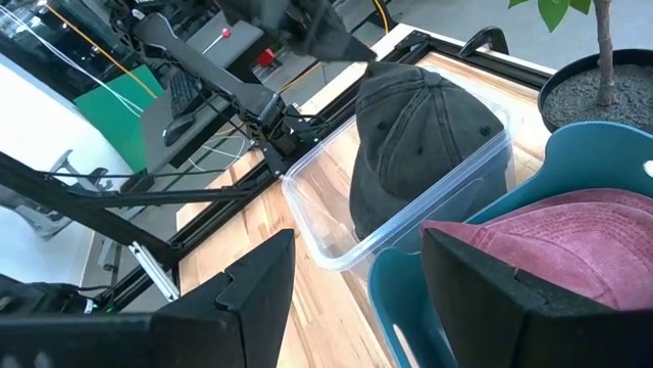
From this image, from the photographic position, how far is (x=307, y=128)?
0.73 metres

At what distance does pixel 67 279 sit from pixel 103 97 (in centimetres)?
174.0

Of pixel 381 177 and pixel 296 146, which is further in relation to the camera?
pixel 296 146

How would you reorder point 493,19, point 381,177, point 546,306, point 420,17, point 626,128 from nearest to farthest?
point 546,306
point 626,128
point 381,177
point 493,19
point 420,17

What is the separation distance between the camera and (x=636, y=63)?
0.35m

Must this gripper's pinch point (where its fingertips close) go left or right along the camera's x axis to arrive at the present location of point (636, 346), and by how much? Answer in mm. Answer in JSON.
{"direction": "right", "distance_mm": 27}

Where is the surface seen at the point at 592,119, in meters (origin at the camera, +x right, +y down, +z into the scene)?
(0.270, -0.070, 0.342)

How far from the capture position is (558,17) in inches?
8.43

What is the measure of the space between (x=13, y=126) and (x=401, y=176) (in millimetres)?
3672

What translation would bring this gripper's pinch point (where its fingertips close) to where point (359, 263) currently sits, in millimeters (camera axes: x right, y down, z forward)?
(16, 58, 221)

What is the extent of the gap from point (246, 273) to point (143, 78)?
12.792ft

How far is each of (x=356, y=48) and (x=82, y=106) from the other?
12.825 feet

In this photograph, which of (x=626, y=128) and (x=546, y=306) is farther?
(x=626, y=128)

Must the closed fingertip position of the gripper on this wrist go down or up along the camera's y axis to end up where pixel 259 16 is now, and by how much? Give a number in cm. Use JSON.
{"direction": "up", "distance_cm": 18.2}

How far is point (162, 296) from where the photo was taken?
2.318 feet

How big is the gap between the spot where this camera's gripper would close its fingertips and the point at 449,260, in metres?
0.03

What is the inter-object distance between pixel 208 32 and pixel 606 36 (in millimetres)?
1215

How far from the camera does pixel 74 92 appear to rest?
128.64 inches

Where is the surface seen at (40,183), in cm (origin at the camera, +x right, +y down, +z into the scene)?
(-49.7, -0.5, 55.6)

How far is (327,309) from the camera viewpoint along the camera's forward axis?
0.48m

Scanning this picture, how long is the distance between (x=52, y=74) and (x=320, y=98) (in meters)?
3.62

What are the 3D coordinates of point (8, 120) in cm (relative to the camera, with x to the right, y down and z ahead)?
(-271.4, -55.2, 274.7)

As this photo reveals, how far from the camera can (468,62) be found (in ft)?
2.02

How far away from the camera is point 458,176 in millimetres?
316

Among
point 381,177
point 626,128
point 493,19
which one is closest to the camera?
point 626,128

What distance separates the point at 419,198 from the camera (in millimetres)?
318

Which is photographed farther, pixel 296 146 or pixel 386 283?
pixel 296 146
